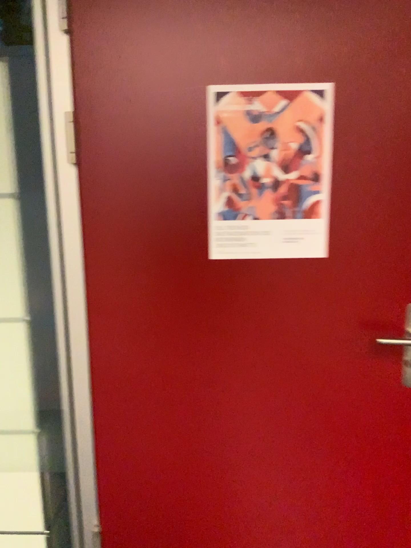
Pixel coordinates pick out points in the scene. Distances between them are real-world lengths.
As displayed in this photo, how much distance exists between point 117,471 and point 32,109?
6.83 feet

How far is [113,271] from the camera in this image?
1.18 metres

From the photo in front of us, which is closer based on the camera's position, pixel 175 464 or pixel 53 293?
pixel 53 293

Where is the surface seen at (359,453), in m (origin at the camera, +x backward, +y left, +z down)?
(-1.28, -0.43, 0.52)

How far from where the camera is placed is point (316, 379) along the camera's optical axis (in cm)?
124

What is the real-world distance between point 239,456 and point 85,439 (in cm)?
43

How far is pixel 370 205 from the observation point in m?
1.14

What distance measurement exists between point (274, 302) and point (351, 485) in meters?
0.59

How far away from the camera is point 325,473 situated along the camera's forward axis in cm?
129

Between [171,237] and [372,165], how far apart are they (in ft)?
1.74

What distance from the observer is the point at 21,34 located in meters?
1.44

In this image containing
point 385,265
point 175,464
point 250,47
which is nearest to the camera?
point 250,47

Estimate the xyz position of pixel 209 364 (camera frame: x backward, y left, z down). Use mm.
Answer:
(-1237, -14, 259)

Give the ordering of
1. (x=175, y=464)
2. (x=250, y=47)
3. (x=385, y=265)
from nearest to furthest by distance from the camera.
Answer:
(x=250, y=47) → (x=385, y=265) → (x=175, y=464)

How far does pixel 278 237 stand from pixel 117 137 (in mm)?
469

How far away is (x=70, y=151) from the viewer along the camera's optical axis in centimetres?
113

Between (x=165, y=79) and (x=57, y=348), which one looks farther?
(x=57, y=348)

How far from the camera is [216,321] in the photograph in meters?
1.21

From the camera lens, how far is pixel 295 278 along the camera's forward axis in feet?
3.88

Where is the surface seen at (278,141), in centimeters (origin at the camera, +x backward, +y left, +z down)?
(-111, -18, -31)

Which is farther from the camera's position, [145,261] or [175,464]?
[175,464]

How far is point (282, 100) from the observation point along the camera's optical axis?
43.6 inches

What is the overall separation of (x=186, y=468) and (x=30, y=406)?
511 mm
